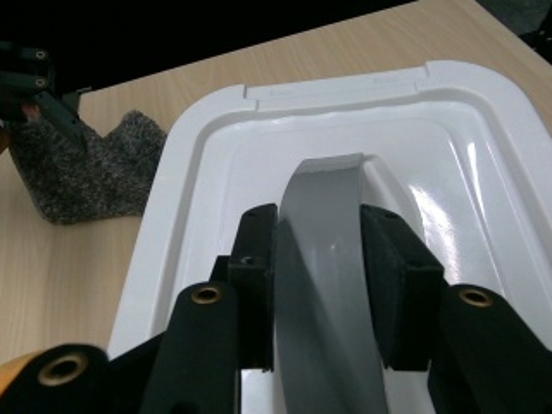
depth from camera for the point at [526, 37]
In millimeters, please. Along the camera's viewing axis, the point at [526, 37] is 1318mm out.
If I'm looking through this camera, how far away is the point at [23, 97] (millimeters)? The point at [23, 97] appears at a camera distance of 250mm.
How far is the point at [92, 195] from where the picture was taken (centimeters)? The point at [92, 195] sits 33.2cm from the camera.
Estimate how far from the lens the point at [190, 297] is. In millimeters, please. Relative to the camera, the point at [190, 297] sits at a depth of 67mm.
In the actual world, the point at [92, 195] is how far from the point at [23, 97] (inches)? The Euclidean distance from the point at [92, 195] to the point at [23, 97] measures 4.1in.
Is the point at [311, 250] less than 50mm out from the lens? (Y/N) N
